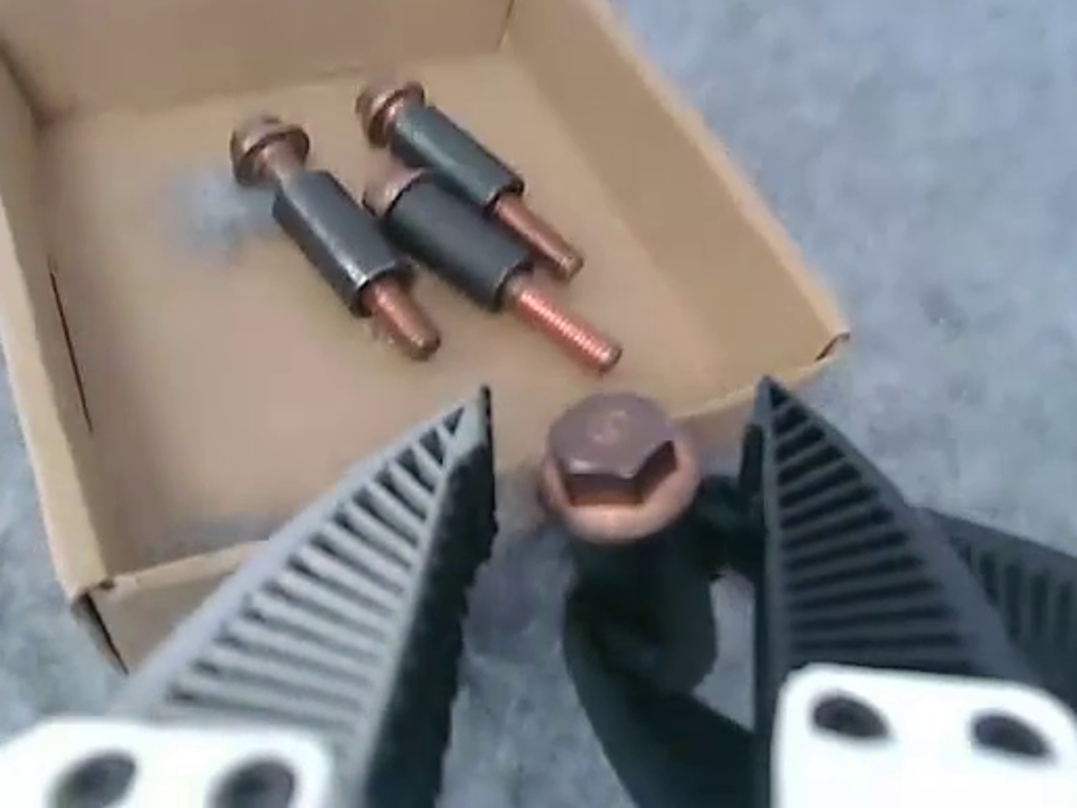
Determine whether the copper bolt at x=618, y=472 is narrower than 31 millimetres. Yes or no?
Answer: yes
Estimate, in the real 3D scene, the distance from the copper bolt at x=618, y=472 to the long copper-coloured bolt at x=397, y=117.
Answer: 155 millimetres
